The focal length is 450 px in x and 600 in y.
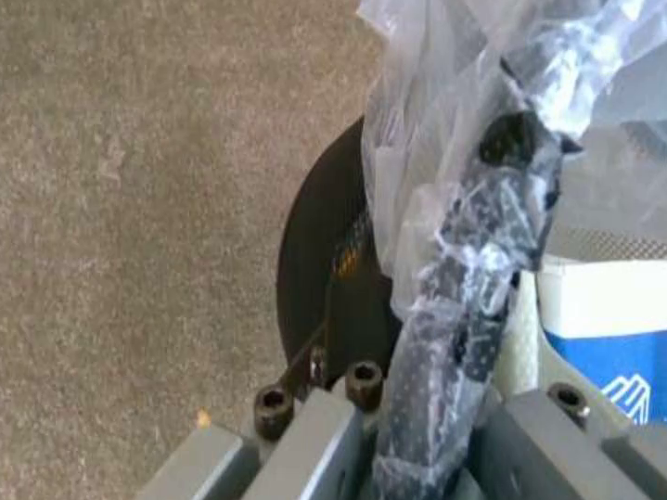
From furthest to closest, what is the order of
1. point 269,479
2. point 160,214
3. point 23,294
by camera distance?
point 160,214
point 23,294
point 269,479

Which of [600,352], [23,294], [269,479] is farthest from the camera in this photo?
[23,294]

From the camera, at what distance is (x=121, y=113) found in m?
0.306

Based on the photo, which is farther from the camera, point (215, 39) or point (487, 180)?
point (215, 39)

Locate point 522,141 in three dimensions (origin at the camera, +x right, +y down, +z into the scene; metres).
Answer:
(0.032, -0.014, 0.077)

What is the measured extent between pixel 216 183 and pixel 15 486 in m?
0.185

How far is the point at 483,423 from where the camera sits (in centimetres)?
9.0

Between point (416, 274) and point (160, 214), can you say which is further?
point (160, 214)

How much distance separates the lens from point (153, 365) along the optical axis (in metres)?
0.298

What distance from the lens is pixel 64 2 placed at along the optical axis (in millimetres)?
298

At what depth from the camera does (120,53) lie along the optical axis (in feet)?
1.018

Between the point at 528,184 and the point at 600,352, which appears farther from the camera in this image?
the point at 600,352

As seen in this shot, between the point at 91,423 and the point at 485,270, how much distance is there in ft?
0.910

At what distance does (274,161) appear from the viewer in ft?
1.156

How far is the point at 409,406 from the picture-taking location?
0.082m

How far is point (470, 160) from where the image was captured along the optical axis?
0.082 metres

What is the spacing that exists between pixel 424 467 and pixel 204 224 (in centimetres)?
26.8

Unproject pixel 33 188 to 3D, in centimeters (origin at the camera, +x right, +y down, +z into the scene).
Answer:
(-18.3, -2.8, 27.8)

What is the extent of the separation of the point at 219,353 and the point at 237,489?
9.74 inches

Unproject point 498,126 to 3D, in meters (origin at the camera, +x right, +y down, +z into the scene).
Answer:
(0.029, -0.016, 0.080)

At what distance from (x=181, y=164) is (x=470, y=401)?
11.01 inches

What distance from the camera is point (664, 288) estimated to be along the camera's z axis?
19.4 cm
